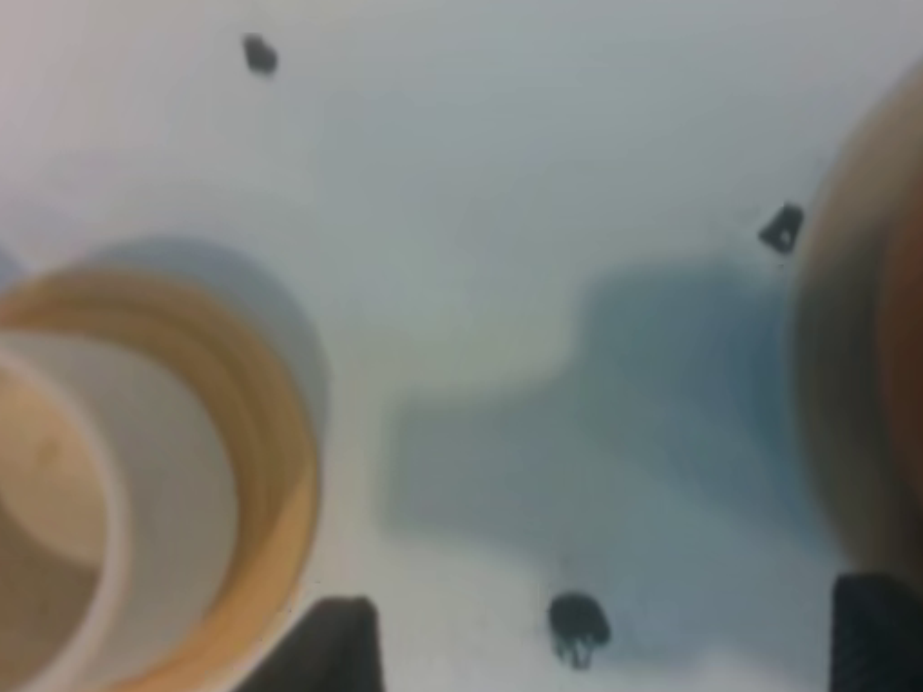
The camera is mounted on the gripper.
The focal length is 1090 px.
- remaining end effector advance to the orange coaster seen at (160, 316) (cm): 6.6
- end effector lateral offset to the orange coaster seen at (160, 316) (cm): left 6.6
